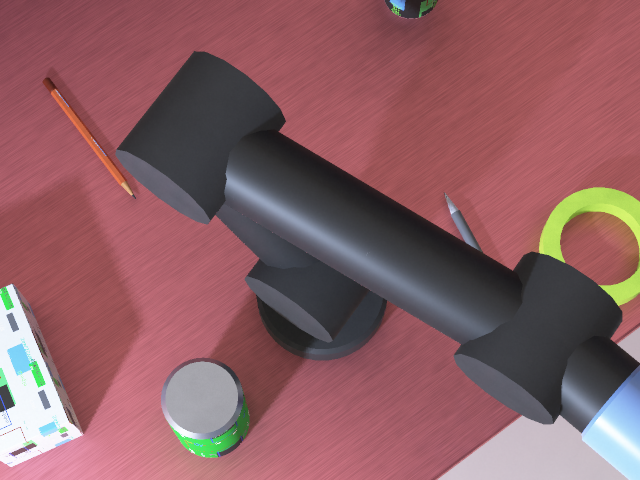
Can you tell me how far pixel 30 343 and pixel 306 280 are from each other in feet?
0.820

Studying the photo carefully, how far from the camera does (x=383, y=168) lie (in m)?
1.356

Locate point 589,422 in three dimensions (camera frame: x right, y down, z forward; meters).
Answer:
(0.195, 0.132, 1.065)

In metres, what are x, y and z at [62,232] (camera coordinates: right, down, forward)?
(-0.234, -0.007, 1.339)

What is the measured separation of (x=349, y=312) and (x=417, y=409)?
0.155m

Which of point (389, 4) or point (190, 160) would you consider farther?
point (389, 4)

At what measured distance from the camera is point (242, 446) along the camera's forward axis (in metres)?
1.287

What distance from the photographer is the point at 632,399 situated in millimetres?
1050

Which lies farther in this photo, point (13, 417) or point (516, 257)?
point (516, 257)

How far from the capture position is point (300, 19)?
1.396 metres

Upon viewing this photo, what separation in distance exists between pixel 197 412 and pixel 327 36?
1.343 feet

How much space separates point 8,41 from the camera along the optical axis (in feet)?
4.559

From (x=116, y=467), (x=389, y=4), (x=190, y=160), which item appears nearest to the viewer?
(x=190, y=160)

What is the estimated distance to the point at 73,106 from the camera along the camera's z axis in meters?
1.372

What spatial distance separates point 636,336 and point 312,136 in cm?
85.4

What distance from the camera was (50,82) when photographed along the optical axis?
1.370m

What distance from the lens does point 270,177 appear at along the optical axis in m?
1.073
